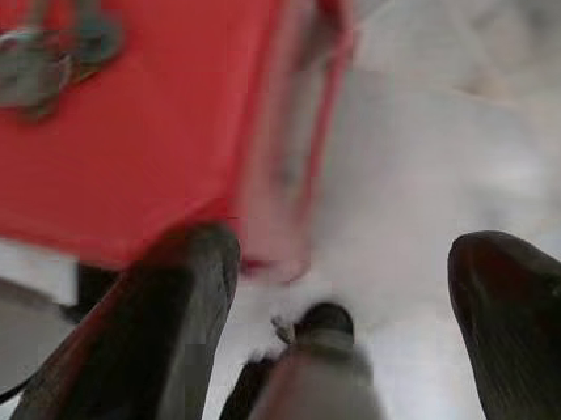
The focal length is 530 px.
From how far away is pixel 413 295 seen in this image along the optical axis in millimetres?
620

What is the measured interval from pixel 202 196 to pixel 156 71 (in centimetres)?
5.1

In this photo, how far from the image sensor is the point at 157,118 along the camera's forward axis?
0.657 feet

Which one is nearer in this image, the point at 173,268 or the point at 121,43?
the point at 173,268

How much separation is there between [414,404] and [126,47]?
55.2 cm

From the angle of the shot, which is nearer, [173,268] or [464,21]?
[173,268]

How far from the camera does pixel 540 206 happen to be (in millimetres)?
618

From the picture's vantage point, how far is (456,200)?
0.622 metres

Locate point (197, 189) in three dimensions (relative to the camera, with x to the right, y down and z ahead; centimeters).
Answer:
(-3.2, -0.8, 20.0)

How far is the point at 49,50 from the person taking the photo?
0.657ft

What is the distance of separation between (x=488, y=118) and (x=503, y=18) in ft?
0.416

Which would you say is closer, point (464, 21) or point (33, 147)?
point (33, 147)

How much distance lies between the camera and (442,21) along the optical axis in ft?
2.068

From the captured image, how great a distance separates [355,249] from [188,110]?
449 mm

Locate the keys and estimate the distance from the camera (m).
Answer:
(16, 55), 0.200 m

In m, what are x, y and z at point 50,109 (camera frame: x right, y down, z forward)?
(-0.087, -0.038, 0.201)

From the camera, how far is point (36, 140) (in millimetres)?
202

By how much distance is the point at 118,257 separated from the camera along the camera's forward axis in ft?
0.665
